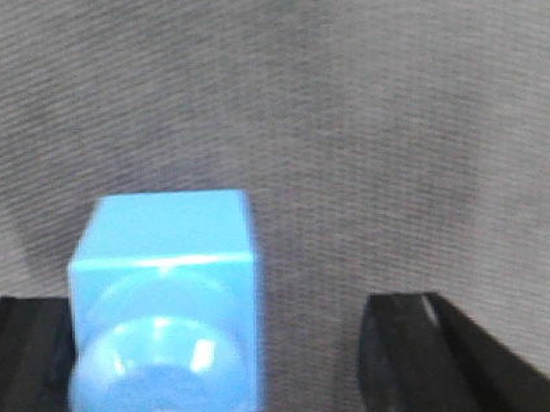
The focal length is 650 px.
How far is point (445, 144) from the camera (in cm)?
13.7
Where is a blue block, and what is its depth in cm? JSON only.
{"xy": [167, 390], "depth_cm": 8.9}
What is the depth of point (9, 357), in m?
0.09
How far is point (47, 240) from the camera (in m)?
0.14
